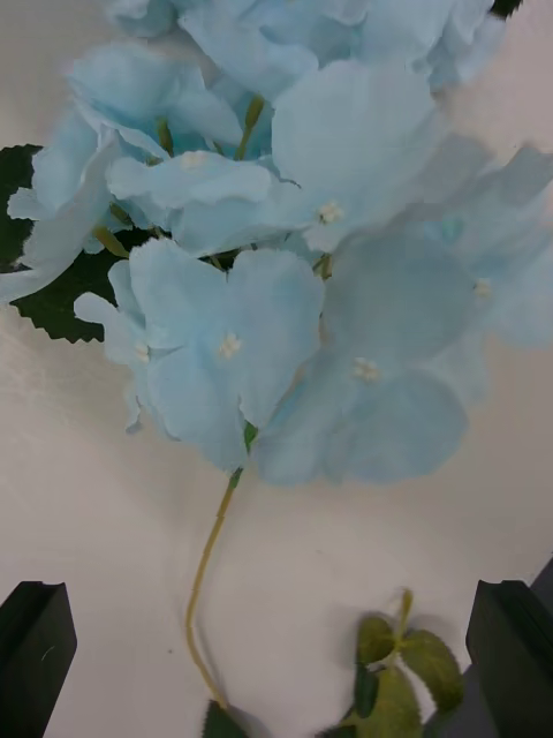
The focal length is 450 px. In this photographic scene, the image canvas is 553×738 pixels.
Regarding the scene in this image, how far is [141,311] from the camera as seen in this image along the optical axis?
106mm

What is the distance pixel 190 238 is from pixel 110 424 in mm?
122

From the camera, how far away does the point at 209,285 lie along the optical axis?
0.094 meters

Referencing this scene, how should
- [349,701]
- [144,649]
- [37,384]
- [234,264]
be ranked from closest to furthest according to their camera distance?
[234,264] < [37,384] < [144,649] < [349,701]

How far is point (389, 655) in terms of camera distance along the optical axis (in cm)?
23.1

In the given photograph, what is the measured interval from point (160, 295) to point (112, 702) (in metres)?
0.217

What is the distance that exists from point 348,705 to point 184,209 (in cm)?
26.4

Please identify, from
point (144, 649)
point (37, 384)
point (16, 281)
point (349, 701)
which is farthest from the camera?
point (349, 701)

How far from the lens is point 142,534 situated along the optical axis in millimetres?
201

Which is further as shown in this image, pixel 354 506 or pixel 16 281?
pixel 354 506

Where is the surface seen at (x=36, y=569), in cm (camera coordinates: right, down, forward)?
(-10.4, 8.7, 19.5)

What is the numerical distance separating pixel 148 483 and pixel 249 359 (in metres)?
0.128

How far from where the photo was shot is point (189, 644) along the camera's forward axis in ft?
0.705

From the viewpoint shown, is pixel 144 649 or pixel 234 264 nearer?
pixel 234 264

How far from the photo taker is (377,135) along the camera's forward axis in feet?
0.326

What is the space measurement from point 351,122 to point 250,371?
2.35 inches

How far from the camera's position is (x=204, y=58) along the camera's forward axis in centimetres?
17.2

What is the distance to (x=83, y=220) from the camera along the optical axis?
103 mm

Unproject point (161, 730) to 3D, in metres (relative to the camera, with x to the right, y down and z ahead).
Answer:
(-0.055, 0.178, 0.220)

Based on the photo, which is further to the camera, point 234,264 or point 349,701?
point 349,701

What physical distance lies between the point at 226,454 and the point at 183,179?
0.060 m

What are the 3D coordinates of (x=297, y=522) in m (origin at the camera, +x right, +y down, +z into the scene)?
(0.011, 0.073, 0.214)

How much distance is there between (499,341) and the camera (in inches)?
8.56
